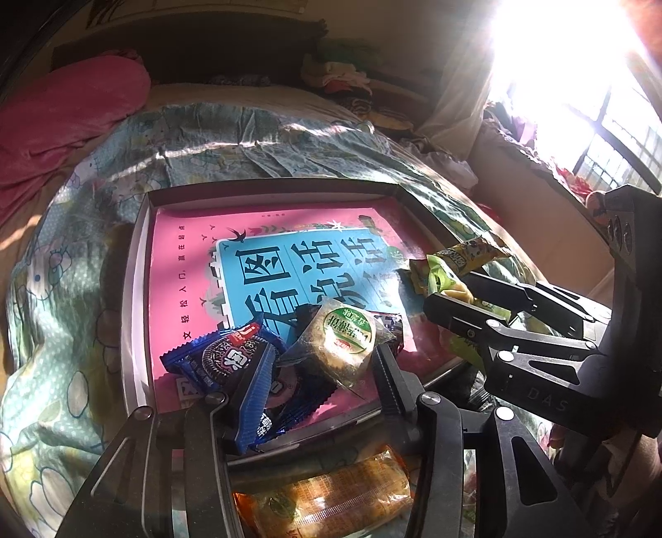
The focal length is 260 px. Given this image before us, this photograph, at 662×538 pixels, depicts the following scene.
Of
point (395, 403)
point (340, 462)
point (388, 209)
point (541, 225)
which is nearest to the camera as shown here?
point (395, 403)

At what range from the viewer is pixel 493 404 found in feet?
0.49

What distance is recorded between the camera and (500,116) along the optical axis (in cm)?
135.8

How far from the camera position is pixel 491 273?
298mm

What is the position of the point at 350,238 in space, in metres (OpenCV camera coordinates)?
(0.025, -0.045, 0.253)

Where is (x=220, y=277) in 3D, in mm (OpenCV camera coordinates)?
(-80, -4, 184)

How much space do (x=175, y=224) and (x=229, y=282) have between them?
0.09 meters

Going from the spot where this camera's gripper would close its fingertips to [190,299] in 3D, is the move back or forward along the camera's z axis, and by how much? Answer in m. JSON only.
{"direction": "forward", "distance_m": 0.033}

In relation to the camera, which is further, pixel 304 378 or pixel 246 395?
pixel 304 378

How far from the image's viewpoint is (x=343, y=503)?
89mm

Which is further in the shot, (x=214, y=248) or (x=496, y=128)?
(x=496, y=128)

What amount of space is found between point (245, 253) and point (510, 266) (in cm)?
37.4

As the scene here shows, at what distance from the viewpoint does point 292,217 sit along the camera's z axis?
0.835ft

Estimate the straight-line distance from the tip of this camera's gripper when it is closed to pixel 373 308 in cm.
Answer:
7.9

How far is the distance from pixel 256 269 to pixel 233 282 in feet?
0.07

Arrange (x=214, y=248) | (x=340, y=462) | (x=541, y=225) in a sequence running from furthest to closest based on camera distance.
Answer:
(x=541, y=225)
(x=214, y=248)
(x=340, y=462)

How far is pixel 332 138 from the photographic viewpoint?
0.51 metres

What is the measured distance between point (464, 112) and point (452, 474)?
193.0 cm

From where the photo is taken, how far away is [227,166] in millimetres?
310

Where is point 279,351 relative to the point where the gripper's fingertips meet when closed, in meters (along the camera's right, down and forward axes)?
(-0.024, 0.002, 0.002)

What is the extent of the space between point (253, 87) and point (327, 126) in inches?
41.98

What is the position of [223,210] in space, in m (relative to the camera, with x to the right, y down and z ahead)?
(-0.102, -0.073, 0.233)

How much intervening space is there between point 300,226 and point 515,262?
34.7 centimetres

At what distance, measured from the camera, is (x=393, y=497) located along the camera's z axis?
95 millimetres

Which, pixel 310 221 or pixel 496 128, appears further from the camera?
pixel 496 128

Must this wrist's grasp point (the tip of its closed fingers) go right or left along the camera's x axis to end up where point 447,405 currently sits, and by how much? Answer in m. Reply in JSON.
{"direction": "right", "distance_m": 0.040}

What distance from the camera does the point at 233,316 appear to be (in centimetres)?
16.5
